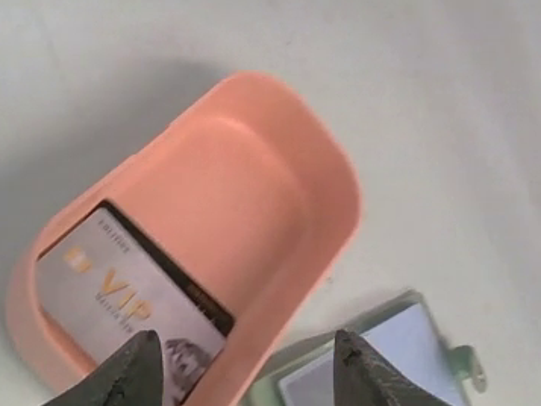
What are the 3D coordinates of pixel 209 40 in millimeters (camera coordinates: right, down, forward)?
(-35, -93, 385)

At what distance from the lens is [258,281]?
1.090ft

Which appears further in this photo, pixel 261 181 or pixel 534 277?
pixel 534 277

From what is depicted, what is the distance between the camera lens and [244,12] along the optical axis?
41.3 cm

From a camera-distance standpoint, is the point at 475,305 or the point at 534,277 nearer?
the point at 475,305

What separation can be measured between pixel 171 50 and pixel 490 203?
0.277 metres

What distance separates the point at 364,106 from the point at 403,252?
104mm

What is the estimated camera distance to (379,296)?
0.391m

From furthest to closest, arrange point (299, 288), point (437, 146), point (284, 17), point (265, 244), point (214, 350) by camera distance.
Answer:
point (437, 146) → point (284, 17) → point (265, 244) → point (299, 288) → point (214, 350)

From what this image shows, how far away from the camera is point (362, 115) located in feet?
1.466

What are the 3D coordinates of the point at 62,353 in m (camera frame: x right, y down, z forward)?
(-0.072, 0.053, 0.221)

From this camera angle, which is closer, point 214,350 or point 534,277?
point 214,350

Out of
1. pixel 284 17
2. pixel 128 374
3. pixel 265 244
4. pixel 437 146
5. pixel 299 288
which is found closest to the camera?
pixel 128 374

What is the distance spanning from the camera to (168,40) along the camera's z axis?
0.365 metres

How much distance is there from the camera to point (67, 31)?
1.068 ft

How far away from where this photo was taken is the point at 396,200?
435mm

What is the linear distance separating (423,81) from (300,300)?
0.272 meters

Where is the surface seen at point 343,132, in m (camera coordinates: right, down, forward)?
(0.046, -0.044, 0.427)

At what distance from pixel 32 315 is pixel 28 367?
3.9 centimetres

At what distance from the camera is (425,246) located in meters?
0.435

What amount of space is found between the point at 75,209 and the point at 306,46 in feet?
0.757

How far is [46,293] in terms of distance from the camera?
0.858ft

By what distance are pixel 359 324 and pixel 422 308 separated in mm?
50
